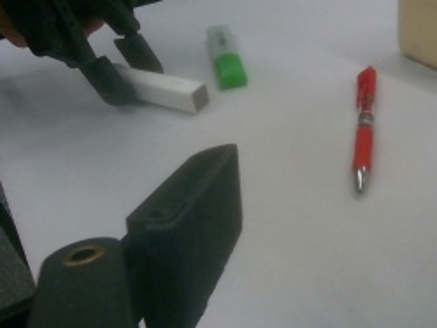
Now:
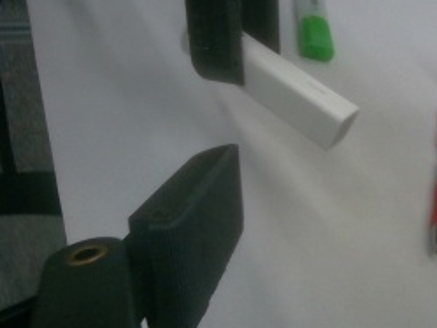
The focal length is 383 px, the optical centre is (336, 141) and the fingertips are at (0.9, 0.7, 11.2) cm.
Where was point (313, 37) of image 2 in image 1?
[223, 70]
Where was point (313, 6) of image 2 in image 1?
[222, 47]
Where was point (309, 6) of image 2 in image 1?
[219, 48]
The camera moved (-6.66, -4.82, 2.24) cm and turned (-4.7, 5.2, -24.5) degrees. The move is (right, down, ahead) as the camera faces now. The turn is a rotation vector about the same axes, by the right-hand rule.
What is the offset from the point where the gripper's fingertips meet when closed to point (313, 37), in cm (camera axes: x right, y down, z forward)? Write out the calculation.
In image 1: (223, 70)
Lens distortion: small
With the camera's turn undone = (223, 70) rotated by (4.7, -5.2, 24.5) degrees = (231, -15)
Parallax in x = 231 - 313 = -82 px
Pixels from centre = 231 - 336 = -105 px
Depth = (focal length * move right - pixels from centre * move ahead) / parallax = (383 * (-6.66) - (-105) * 2.24) / (-82) = (-2550.78 - (-235.2)) / (-82) = -2315.58 / (-82) = 28.2 cm
Right of the camera = (x - centre x) * depth / focal length = (313 - 336) * 28.2 / 383 = -1.7 cm
Down from the camera = (y - centre y) * depth / focal length = (37 - 141) * 28.2 / 383 = -7.7 cm
Offset = (right, down, depth) - fingertips = (-1.7, -7.7, 28.2) - (0.9, 0.7, 11.2) = (-2.6, -8.4, 17.0) cm
Between the fingers? no
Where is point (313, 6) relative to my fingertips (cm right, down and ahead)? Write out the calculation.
In image 1: (222, 47)
Lens distortion: small
With the camera's turn undone = (222, 47) rotated by (4.7, -5.2, 24.5) degrees = (240, -38)
Parallax in x = 240 - 313 = -73 px
Pixels from centre = 240 - 336 = -96 px
Depth = (focal length * move right - pixels from centre * move ahead) / parallax = (383 * (-6.66) - (-96) * 2.24) / (-73) = (-2550.78 - (-215.04)) / (-73) = -2335.74 / (-73) = 32.0 cm
Right of the camera = (x - centre x) * depth / focal length = (313 - 336) * 32.0 / 383 = -1.9 cm
Down from the camera = (y - centre y) * depth / focal length = (6 - 141) * 32.0 / 383 = -11.3 cm
Offset = (right, down, depth) - fingertips = (-1.9, -11.3, 32.0) - (0.9, 0.7, 11.2) = (-2.8, -12.0, 20.8) cm
Between the fingers? no
